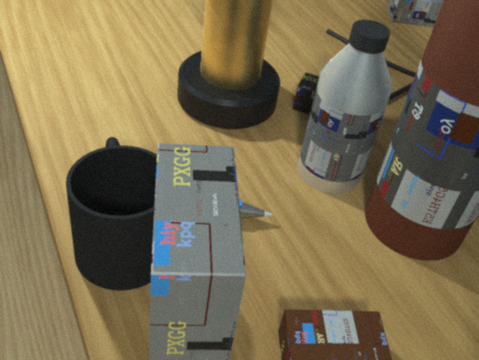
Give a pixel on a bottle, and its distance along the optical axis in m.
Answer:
[346,111], 0.473 m

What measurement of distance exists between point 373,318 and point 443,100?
157 mm

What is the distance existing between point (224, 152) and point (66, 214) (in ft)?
0.756

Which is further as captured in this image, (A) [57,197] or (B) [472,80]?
(A) [57,197]

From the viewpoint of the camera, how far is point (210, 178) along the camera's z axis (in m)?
0.283

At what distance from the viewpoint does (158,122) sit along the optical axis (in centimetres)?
58.1

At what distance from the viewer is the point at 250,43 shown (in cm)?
54.5

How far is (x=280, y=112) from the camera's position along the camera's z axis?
61.7cm

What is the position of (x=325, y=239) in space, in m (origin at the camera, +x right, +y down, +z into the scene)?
(0.073, 0.050, 0.493)

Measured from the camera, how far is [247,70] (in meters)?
0.565

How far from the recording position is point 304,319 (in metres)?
0.397

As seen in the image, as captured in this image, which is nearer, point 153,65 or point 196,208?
point 196,208

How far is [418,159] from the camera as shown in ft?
1.420

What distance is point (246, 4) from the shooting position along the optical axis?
51.4cm

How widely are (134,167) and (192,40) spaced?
0.306 meters

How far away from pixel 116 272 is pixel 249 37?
253mm

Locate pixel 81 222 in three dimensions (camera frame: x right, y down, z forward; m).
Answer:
(-0.106, 0.028, 0.391)

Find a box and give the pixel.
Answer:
(195,253)

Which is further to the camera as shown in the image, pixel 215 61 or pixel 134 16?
pixel 134 16
